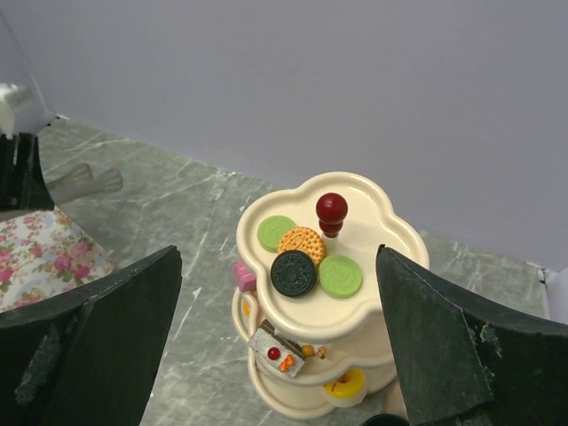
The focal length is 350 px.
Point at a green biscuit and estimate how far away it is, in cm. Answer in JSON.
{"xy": [271, 231], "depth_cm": 38.7}
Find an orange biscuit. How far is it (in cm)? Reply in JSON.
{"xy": [303, 239], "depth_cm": 35.7}
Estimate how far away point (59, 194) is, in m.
0.67
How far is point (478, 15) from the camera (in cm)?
43.2
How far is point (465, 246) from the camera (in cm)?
70.2
